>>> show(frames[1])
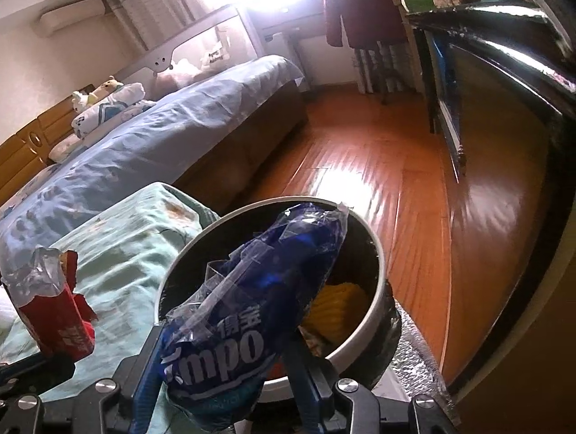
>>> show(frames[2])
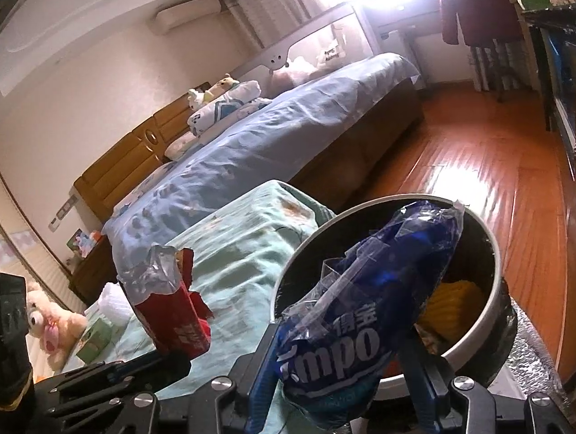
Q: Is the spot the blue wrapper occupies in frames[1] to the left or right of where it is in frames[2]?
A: left
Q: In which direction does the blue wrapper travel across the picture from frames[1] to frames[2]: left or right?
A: right
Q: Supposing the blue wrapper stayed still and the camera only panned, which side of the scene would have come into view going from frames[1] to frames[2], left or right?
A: left
